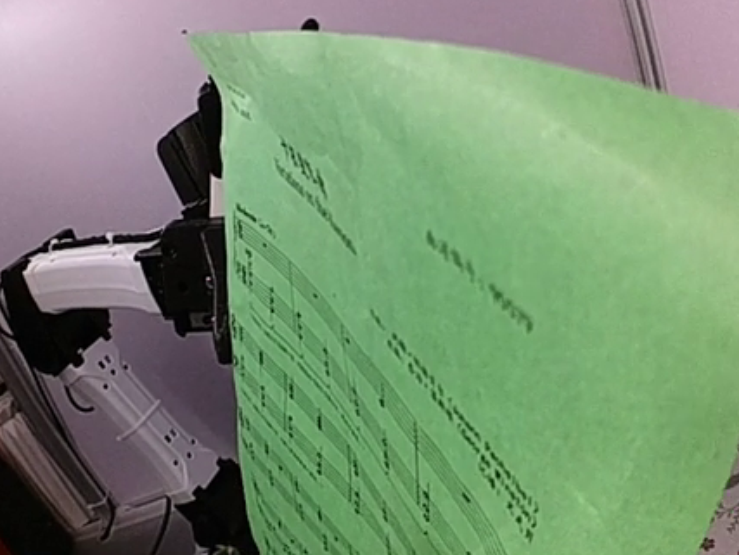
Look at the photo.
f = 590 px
The offset in depth of the spot at x=289, y=542 relative to the spot at x=270, y=56 is 9.2 centimetres.
The spot at x=83, y=106 lies at roughly 66.3 centimetres from the camera.
A straight line from the spot at x=42, y=192 to the spot at x=83, y=106 would be 12.6 centimetres long.
In this image, the depth of the spot at x=345, y=369 is roughly 13.5 centimetres.
In this photo, of the spot at x=248, y=294 and the spot at x=336, y=263, the more distant one is the spot at x=248, y=294.
The spot at x=42, y=192 appears at a camera distance of 68.6 centimetres.
